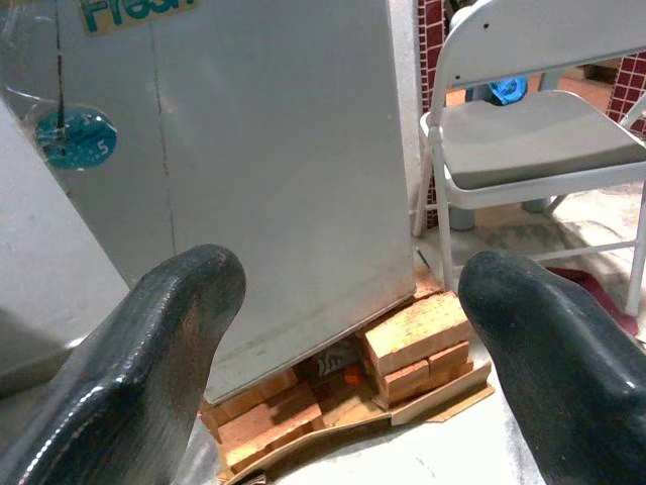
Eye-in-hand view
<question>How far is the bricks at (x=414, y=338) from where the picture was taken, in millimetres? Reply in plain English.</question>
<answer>The z-distance from the camera to the bricks at (x=414, y=338) is 769 millimetres.</answer>
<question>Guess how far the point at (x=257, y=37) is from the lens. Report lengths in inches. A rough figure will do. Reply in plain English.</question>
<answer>The point at (x=257, y=37) appears at a camera distance of 18 inches.</answer>
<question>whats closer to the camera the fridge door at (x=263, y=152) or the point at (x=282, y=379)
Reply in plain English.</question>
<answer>Between the point at (x=282, y=379) and the fridge door at (x=263, y=152), the nearer to the camera turns out to be the fridge door at (x=263, y=152).</answer>
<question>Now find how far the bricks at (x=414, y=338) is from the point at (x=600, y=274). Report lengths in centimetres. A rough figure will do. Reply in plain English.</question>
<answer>Straight-line distance, the point at (x=600, y=274) to the bricks at (x=414, y=338): 58 centimetres.</answer>
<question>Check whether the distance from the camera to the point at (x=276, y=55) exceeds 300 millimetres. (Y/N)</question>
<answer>Y</answer>
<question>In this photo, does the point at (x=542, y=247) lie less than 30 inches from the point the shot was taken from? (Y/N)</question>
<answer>N</answer>
